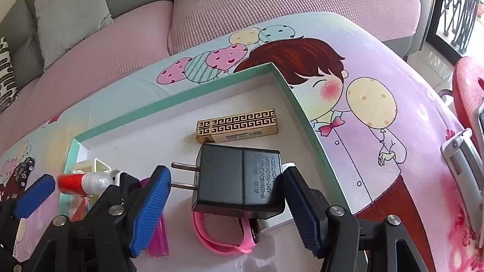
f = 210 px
Prompt: Would it be accurate to say the black plug adapter at (236, 181) is farther from the camera than the gold lighter at (261, 123)?
Response: no

Prompt: If you ran a tape measure from the lens to each object, which of the gold lighter at (261, 123) or the black plug adapter at (236, 181) would give the smaller reading?
Response: the black plug adapter

Prompt: Which of the gold lighter at (261, 123) or the black plug adapter at (236, 181) leaves more empty space between itself and the bottom of the image?
Response: the gold lighter

